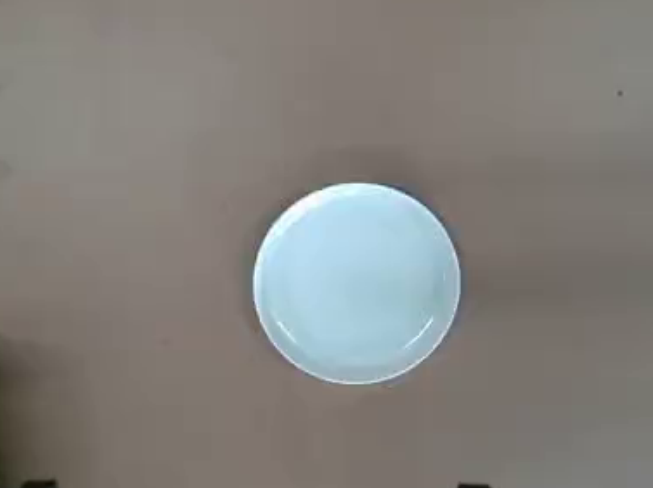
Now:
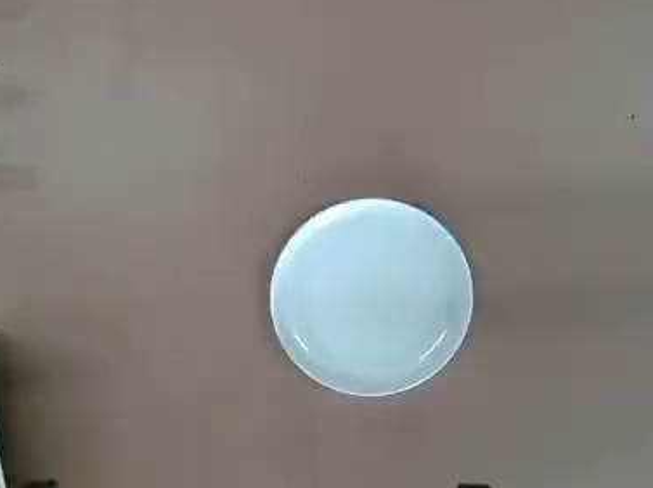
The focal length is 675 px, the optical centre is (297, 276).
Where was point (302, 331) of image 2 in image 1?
[286, 320]
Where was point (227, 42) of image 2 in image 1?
[201, 24]
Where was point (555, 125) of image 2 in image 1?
[540, 103]
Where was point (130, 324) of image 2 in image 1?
[111, 317]
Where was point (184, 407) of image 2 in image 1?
[169, 400]
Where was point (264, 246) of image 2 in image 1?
[245, 237]
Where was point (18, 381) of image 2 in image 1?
out of view
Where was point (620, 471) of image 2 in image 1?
[612, 452]
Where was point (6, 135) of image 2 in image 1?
out of view
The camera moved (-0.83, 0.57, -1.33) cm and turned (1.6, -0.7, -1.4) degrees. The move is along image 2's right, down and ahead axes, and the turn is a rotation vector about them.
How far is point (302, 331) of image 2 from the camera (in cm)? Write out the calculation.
In image 1: (286, 320)
Lens distortion: small
Without the rotation = (286, 320) rotated by (-1.6, 0.7, 1.4) degrees = (293, 339)
Parallax in x = 293 − 302 = -9 px, too small to triangulate
Depth ≈ 63.4 cm
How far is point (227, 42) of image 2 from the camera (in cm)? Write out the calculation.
In image 1: (201, 24)
Lens distortion: small
Without the rotation = (201, 24) rotated by (-1.6, 0.7, 1.4) degrees = (216, 44)
Parallax in x = 216 − 227 = -11 px
Pixels from centre = 216 − 297 = -81 px
Depth = (focal length × move right − pixels from centre × move ahead) ÷ parallax = (675 × (-0.83) − (-81) × (-1.33)) ÷ (-11) = (-560.25 − 107.73) ÷ (-11) = -667.98 ÷ (-11) = 60.7 cm
